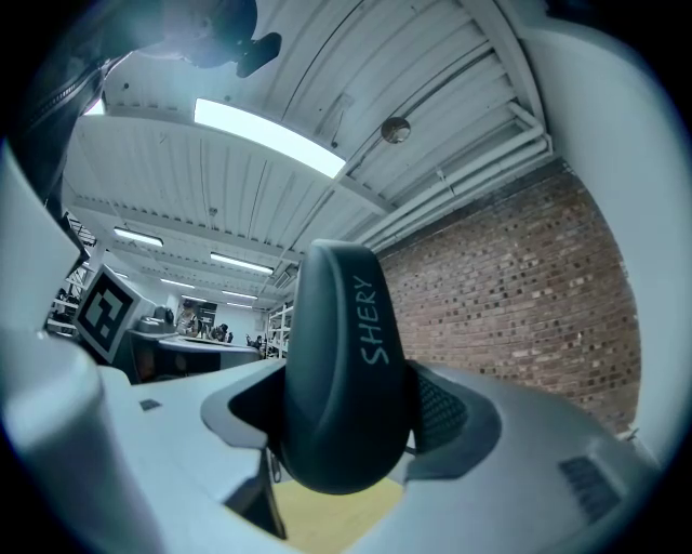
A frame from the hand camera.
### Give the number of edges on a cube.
12 edges

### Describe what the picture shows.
A fisheye view shows a gripper holding a dark, rounded object marked with the word SHERY, in a large room with a white ribbed ceiling, bright lights and a brick wall.

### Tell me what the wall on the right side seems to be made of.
The wall seems to be made of brick.

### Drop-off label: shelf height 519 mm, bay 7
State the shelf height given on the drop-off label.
519 mm

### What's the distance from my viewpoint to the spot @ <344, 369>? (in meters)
0.07

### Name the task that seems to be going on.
Gripping a dark, rounded object

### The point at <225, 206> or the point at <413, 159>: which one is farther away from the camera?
point at <225, 206>

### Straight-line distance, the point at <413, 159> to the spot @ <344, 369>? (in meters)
1.83

